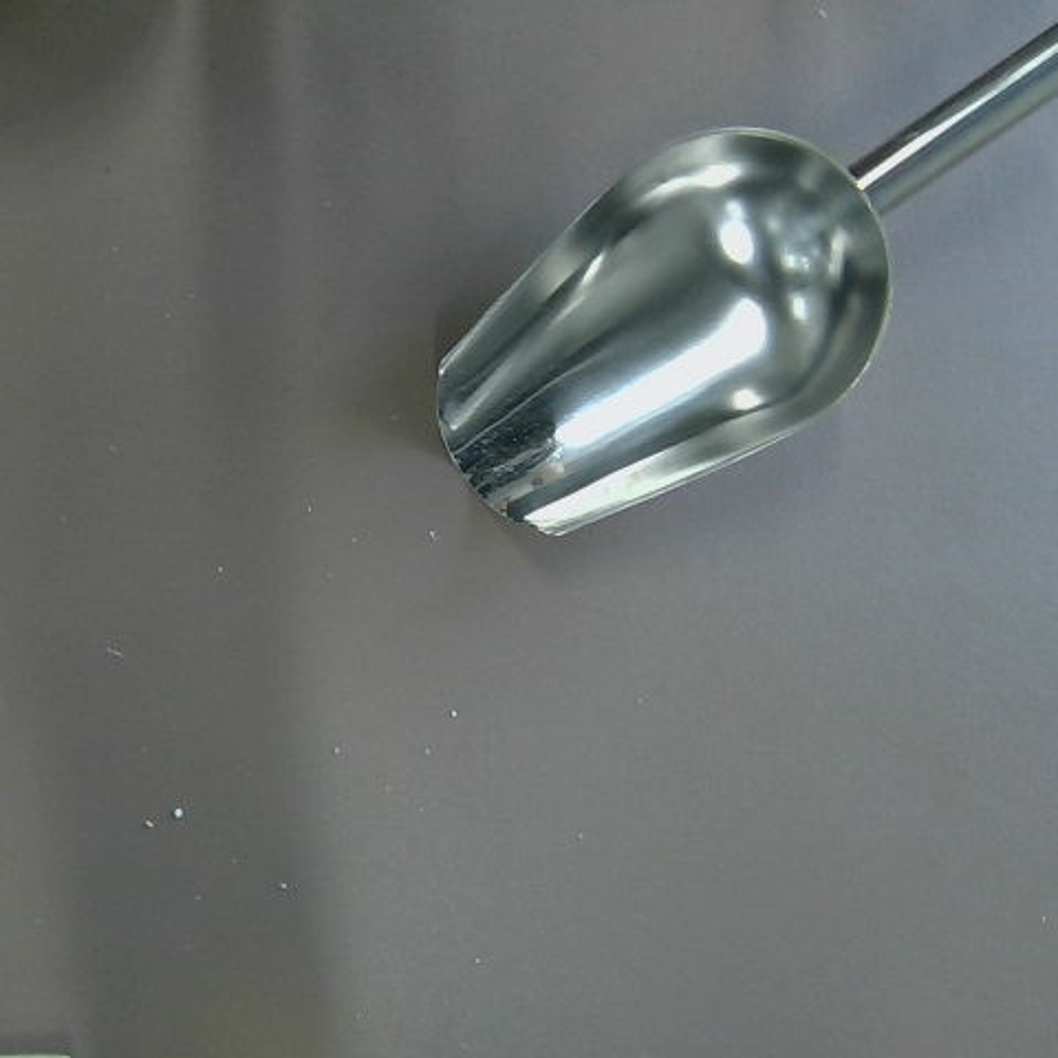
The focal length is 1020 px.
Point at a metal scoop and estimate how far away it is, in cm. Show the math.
Position in the image: (671, 331)
Opposite edges: (714, 130), (868, 361)
Span in the image = √((868 − 714)² + (361 − 130)²) = 278 px
Physical span ≈ 8.7 cm
Distance = focal length × physical span / span in the image = 1020 × 8.7 / 278 = 31.9 cm
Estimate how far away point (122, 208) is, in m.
0.355
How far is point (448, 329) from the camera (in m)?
0.355
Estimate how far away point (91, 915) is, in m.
0.358
